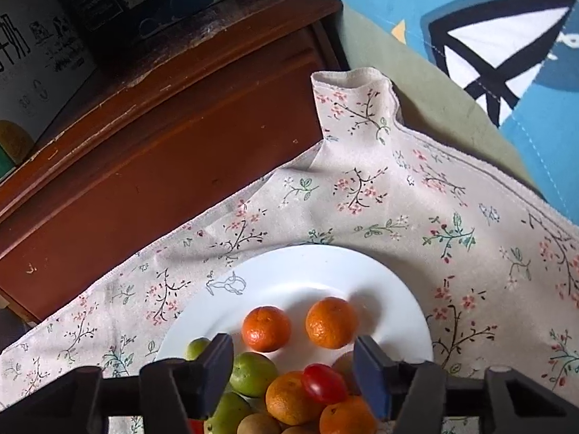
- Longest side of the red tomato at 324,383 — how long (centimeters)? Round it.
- About 3 cm, I think.
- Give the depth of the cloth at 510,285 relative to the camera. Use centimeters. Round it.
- 23 cm from the camera.
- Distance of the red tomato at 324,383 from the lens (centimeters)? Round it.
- I'd say 20 cm.
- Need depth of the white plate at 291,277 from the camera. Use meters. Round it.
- That's 0.30 m.
